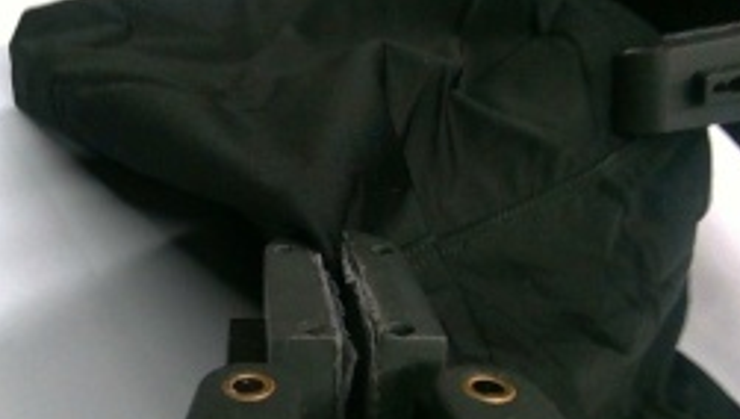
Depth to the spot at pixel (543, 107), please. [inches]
It's 7.6 inches away.
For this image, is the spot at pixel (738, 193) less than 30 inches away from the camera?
Yes
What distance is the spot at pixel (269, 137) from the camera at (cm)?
Roughly 15.1 centimeters from the viewpoint.
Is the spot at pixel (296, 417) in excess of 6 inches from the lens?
No
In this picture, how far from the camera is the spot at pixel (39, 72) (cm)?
14.4 centimeters from the camera.
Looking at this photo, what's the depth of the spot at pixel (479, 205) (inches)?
About 6.9 inches from the camera.
